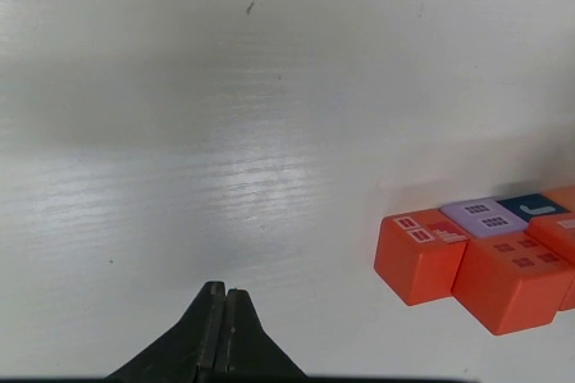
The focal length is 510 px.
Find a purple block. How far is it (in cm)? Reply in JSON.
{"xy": [485, 219], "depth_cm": 22.5}
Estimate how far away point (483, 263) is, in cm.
20.1
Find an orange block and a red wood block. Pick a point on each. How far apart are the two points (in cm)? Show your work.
Orange block: pixel (511, 283), depth: about 18.9 cm
Red wood block: pixel (560, 232), depth: about 20.5 cm
Gap in the image plane: about 3.5 cm
Depth gap = 20.5 - 18.9 = 1.6 cm
Total distance = sqrt(gap in the image plane^2 + depth gap^2) = sqrt(3.5^2 + 1.6^2) = 3.8 cm
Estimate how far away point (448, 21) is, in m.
0.187
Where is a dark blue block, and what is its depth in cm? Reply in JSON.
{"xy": [529, 206], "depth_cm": 23.9}
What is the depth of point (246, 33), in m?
0.166
